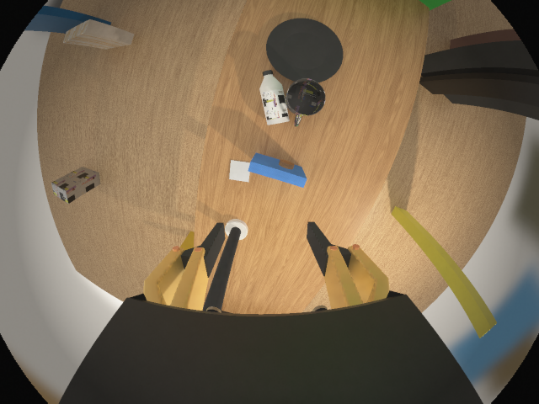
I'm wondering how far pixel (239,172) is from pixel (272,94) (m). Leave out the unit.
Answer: 0.280
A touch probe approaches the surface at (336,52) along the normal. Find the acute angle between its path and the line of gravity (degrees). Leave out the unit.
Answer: 17
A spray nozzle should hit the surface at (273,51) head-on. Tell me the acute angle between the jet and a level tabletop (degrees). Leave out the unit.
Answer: 73
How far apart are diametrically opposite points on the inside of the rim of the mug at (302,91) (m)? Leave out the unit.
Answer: 0.096
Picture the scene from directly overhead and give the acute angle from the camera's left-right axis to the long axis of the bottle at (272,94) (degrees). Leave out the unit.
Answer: 78
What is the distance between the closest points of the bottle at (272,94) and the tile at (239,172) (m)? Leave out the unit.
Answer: 0.140
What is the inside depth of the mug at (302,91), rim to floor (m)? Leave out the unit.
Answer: 0.110
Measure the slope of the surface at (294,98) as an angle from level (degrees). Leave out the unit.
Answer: 0
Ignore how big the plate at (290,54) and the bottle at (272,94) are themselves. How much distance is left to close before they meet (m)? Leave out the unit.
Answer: 0.014
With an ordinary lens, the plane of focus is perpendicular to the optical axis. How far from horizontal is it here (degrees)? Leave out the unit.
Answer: 26
